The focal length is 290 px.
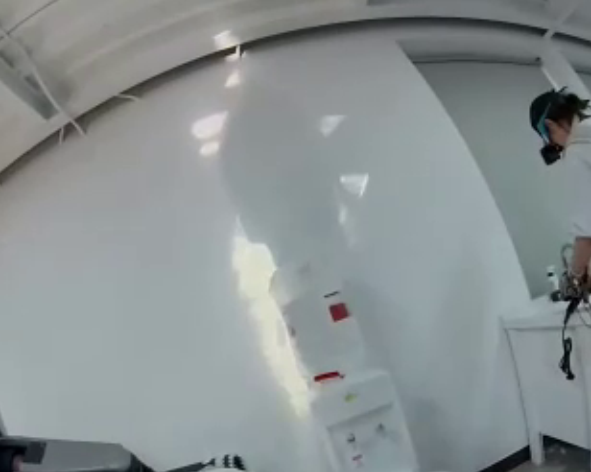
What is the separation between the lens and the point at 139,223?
135.8 cm

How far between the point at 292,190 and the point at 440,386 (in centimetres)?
111.9

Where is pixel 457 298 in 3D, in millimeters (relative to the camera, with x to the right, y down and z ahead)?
(753, 247, 1252)

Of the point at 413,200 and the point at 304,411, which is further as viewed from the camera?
the point at 413,200

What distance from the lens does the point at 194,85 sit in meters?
1.659

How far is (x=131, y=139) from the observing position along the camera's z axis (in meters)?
1.538

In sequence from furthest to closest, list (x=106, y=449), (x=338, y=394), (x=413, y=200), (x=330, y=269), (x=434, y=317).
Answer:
(x=413, y=200)
(x=434, y=317)
(x=330, y=269)
(x=338, y=394)
(x=106, y=449)

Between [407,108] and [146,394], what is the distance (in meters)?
1.971

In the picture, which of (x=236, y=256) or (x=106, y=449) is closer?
(x=106, y=449)

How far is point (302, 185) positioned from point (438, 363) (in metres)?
1.024

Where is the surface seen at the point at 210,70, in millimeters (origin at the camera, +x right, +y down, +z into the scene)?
(-472, -998, 1700)

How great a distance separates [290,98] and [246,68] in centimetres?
35.6

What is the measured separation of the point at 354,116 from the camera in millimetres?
1578

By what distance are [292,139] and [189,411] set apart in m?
1.386

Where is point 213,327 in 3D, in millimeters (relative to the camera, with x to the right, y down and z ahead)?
(-355, 380, 1185)

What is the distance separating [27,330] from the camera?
1.164m

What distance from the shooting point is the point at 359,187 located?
4.681ft

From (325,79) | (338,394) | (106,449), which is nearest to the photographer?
(106,449)

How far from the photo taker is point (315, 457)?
99.3 centimetres

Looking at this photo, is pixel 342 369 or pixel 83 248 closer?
pixel 342 369

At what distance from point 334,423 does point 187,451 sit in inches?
29.06

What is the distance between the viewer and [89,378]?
108.7 centimetres

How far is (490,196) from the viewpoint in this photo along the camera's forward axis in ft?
4.761
